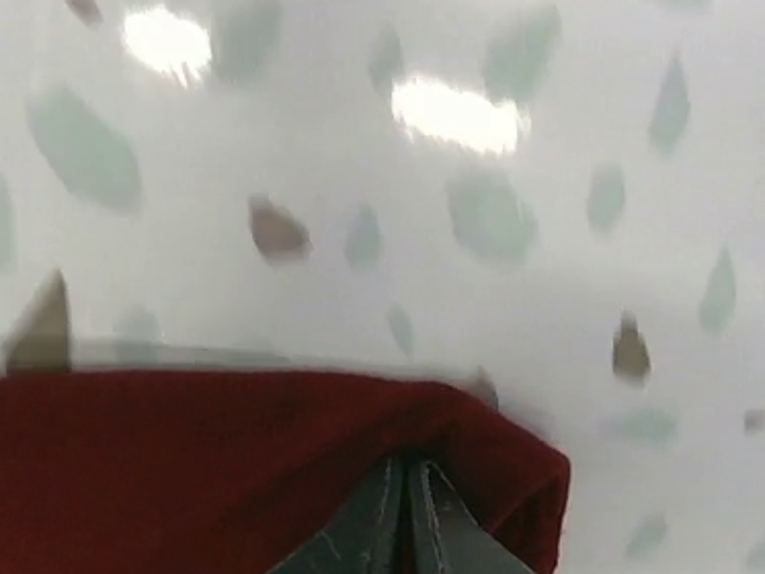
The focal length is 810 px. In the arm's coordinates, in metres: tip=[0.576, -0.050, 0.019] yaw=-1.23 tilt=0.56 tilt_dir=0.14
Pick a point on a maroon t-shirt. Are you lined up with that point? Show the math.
Maroon t-shirt: pixel (44, 488)
Where the gripper would land: (398, 467)
Error right in the image ≈ -0.064 m
Error up in the image ≈ 0.000 m
Image right, in the arm's axes = (cos(yaw), sin(yaw)) = (cos(-1.23), sin(-1.23)) = (0.334, -0.942)
Image up, in the arm's axes = (-sin(yaw), cos(yaw)) = (0.942, 0.334)
Move = error right · image right + error up · image up = -0.064 · (0.334, -0.942) + 0.000 · (0.942, 0.334) = (-0.021, 0.060) m
Target = tip + move = (0.576, -0.050) + (-0.021, 0.060) = (0.555, 0.010) m
Length of the move = √((-0.021)² + 0.060²) = 0.064 m
Lined up (within 0.02 m)? 0.064 ≥ 0.02, so no
